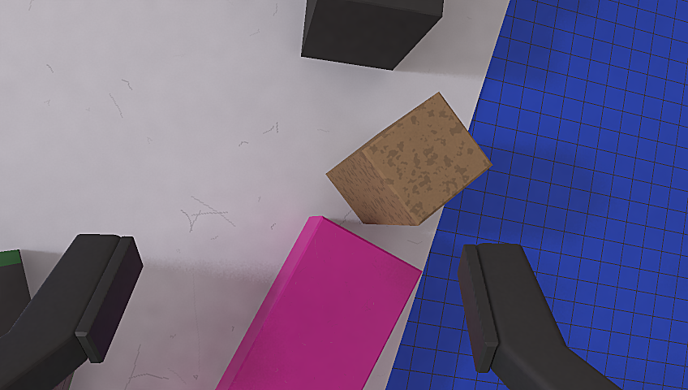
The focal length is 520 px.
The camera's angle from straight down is 10°.
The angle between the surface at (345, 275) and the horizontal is 0°.
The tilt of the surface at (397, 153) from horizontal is 0°.
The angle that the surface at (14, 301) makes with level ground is 90°.
